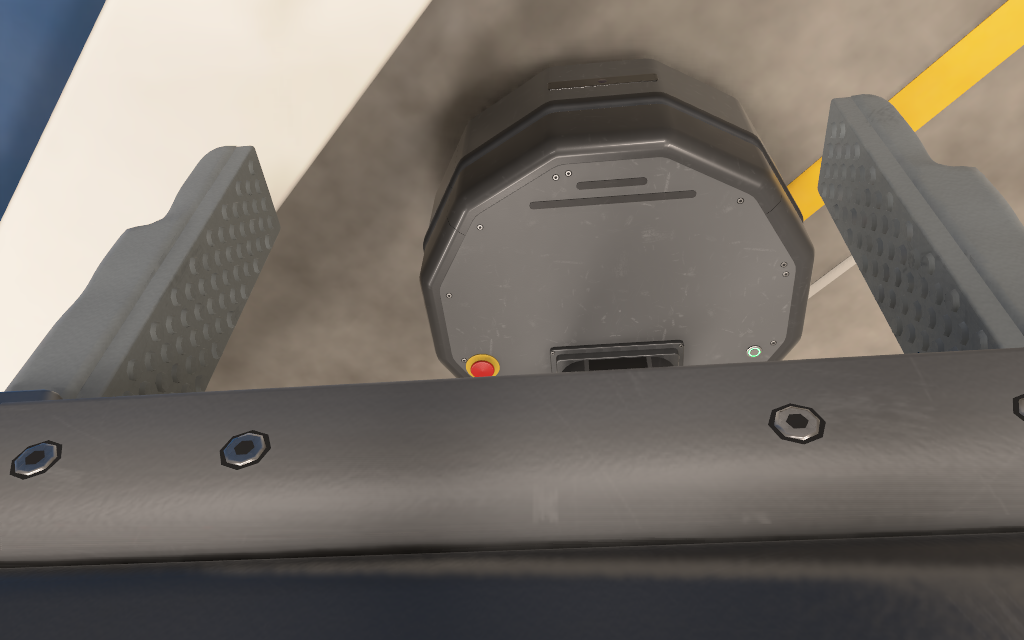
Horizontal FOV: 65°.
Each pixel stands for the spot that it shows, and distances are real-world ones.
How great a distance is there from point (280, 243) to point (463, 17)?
48.5 cm

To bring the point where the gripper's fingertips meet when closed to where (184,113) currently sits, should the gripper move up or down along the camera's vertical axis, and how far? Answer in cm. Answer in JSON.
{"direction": "up", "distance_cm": 2.2}

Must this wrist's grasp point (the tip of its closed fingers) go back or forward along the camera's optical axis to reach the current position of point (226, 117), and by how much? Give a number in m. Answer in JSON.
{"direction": "forward", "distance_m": 0.046}

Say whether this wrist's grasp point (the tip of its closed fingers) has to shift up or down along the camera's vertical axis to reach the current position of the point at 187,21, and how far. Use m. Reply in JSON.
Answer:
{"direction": "up", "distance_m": 0.041}

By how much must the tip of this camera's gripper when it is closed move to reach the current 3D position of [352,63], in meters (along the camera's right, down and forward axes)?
(-0.044, -0.032, 0.036)

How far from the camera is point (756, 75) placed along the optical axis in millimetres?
1118

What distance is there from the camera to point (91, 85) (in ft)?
0.664

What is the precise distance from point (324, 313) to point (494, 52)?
55.9cm

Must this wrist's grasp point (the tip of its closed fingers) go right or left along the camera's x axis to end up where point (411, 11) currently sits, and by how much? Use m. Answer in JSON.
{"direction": "left", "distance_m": 0.029}

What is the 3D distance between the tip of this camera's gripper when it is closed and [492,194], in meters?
0.803

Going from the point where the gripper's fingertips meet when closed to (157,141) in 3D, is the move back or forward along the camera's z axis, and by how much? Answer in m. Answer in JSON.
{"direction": "forward", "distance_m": 0.051}

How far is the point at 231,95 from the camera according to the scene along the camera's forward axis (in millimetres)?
203

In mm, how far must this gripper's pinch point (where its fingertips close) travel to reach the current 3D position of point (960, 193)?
75

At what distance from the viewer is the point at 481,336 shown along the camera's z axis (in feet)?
3.580

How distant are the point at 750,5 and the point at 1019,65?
0.389 m

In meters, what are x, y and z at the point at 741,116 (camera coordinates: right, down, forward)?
(0.301, -0.267, 1.051)

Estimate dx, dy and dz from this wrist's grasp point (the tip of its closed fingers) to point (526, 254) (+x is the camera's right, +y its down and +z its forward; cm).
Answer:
(1.3, -5.1, 84.4)

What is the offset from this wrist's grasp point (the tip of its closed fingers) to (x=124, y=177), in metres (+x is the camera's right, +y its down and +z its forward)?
(-0.111, -0.008, 0.058)

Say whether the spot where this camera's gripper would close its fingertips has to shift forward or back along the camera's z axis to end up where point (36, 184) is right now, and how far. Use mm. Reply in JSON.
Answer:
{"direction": "forward", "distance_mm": 60}

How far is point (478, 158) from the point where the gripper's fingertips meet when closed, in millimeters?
882
